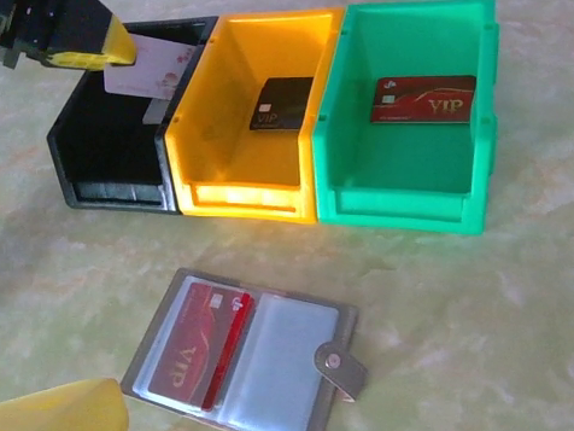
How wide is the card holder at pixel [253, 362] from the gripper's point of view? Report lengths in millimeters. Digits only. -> 103
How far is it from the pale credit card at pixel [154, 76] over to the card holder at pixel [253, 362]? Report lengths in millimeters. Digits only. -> 266
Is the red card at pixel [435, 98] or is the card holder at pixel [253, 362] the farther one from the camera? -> red card
